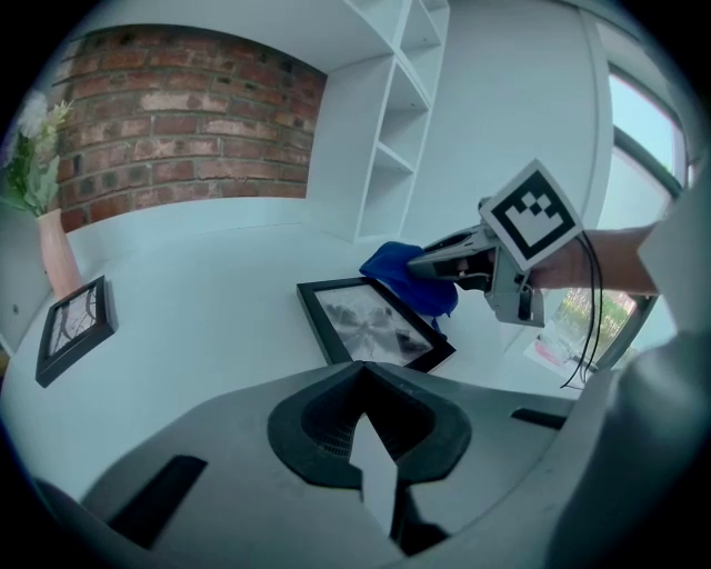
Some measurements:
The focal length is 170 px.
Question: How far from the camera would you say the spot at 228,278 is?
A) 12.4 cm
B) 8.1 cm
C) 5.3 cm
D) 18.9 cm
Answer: D

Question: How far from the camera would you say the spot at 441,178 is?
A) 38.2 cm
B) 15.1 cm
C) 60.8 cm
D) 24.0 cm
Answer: C

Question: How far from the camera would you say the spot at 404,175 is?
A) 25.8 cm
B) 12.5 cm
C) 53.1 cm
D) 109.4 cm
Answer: C

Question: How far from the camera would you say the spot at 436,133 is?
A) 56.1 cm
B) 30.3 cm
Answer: A

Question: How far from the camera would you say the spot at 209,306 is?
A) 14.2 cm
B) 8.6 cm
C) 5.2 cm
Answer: A

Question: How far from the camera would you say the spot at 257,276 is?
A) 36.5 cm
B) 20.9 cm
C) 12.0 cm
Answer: B

